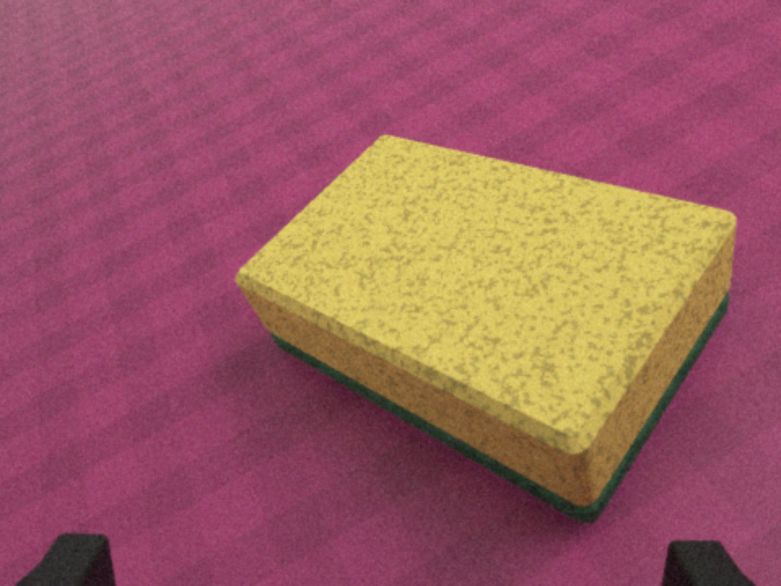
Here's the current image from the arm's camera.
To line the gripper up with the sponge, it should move 21 mm right and 25 mm up.
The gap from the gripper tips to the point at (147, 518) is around 76 mm.
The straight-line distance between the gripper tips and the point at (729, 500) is 62 mm.
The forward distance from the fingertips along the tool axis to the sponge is 38 mm.
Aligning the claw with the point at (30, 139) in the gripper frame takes 175 mm left and 33 mm up.
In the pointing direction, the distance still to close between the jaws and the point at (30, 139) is 251 mm.
